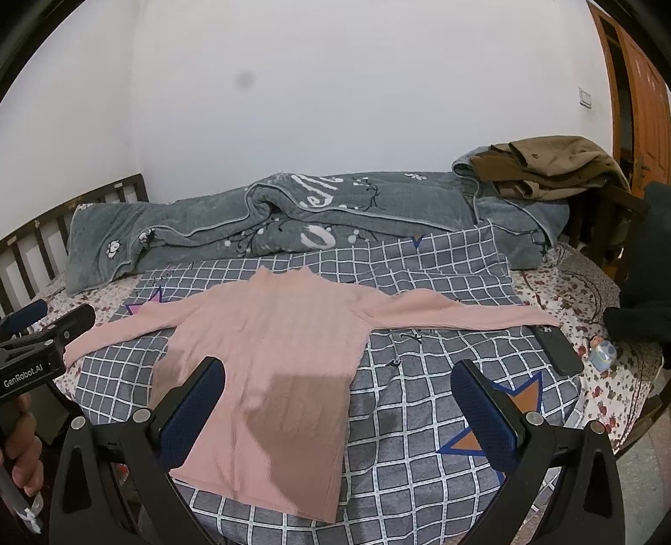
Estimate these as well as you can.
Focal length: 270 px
Query: Please report the distance between the lens and the spot at pixel x=128, y=350. (in millimetres)
Result: Somewhere near 399 mm.
Query: Say how much deeper the spot at pixel x=472, y=74 sits than the black phone near x=557, y=348. (in millimetres)
Result: 427 mm farther.
Query: the pink long-sleeved sweater near x=273, y=361 or the rolled grey quilt near x=290, y=219 nearer to camera
Result: the pink long-sleeved sweater
Query: How far into the scene is the checked grey blanket near x=419, y=404, counting from the camera in millimetres?
Result: Around 296 mm.
Query: In this picture, how far from the camera is the spot at pixel x=171, y=234 in millimetres?
Result: I'd say 701 mm.
Query: Estimate the camera's range to the spot at pixel x=527, y=251. (in millimetres)
Result: 573 mm or so.
Query: Between the pink long-sleeved sweater near x=273, y=361 and the checked grey blanket near x=419, y=404, what's the distance in millimetres?
Result: It's about 218 mm.
